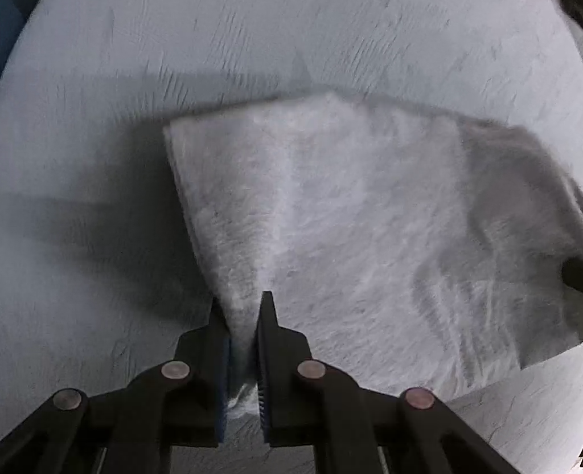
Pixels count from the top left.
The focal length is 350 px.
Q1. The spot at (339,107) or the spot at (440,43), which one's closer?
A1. The spot at (339,107) is nearer.

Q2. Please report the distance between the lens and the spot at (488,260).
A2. That's 210 millimeters.

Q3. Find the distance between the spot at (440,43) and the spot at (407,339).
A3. 229 millimeters

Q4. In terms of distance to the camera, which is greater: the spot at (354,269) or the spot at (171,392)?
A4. My answer is the spot at (354,269).

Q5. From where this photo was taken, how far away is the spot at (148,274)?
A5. Somewhere near 176 millimeters.

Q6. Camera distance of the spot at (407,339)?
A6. Approximately 191 millimeters.

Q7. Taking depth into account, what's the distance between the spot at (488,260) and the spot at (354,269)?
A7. I get 101 millimeters.

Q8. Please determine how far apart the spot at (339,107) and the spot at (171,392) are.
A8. They're about 177 millimeters apart.

